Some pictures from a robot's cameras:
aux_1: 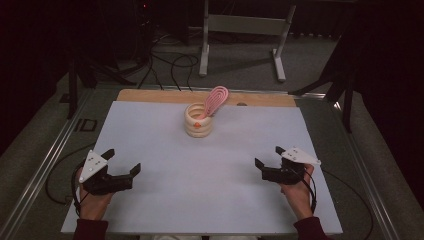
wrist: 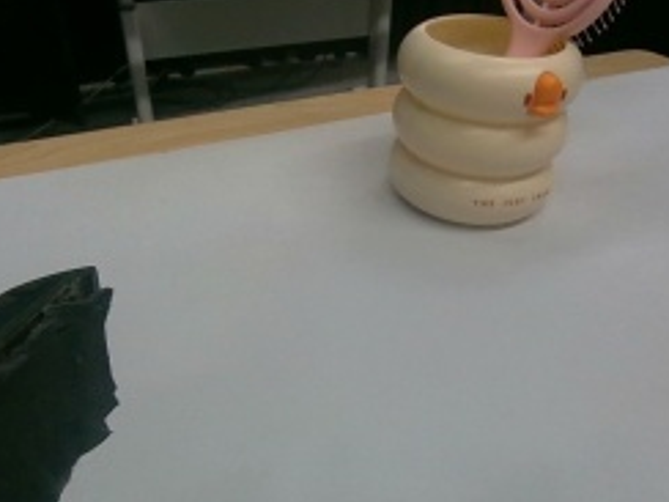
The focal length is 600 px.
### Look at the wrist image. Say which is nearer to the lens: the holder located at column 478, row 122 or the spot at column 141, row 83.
The holder located at column 478, row 122

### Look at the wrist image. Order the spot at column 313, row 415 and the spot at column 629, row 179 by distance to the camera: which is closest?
The spot at column 313, row 415

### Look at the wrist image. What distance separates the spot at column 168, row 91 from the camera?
Roughly 206.3 centimetres

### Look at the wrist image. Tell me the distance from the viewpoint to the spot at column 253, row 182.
Roughly 38.9 centimetres

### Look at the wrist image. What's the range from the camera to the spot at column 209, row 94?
Roughly 206.6 centimetres

